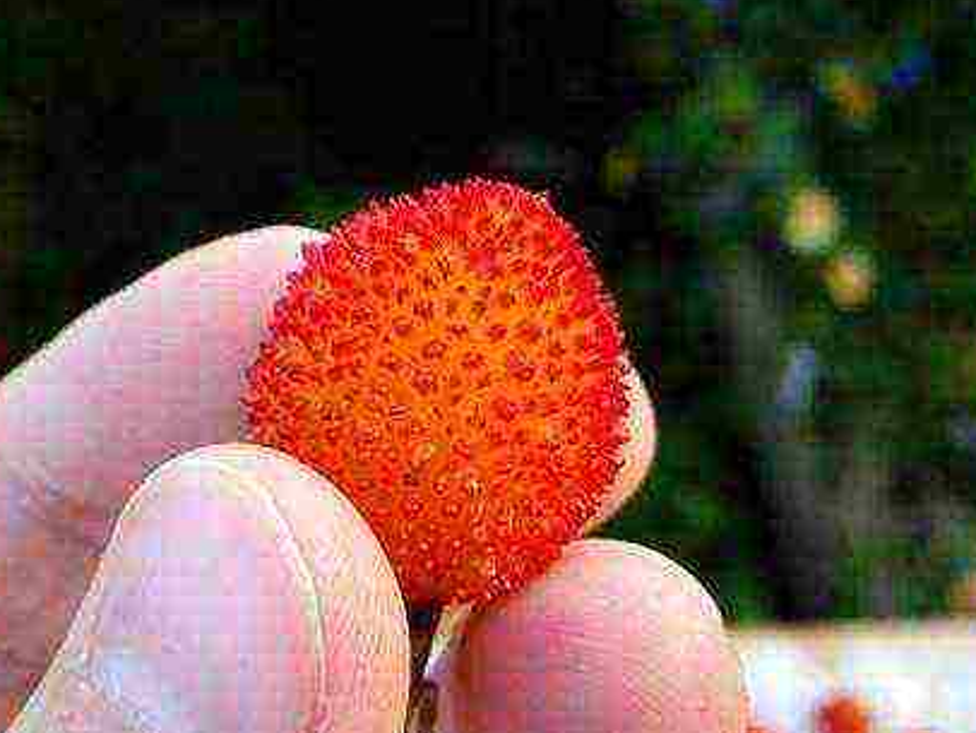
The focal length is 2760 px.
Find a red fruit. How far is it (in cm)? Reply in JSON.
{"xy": [453, 383], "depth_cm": 15.0}
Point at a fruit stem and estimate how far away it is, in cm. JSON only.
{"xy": [421, 686], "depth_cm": 15.8}
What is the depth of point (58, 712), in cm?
14.5
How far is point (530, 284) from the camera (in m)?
0.15
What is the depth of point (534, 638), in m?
0.17
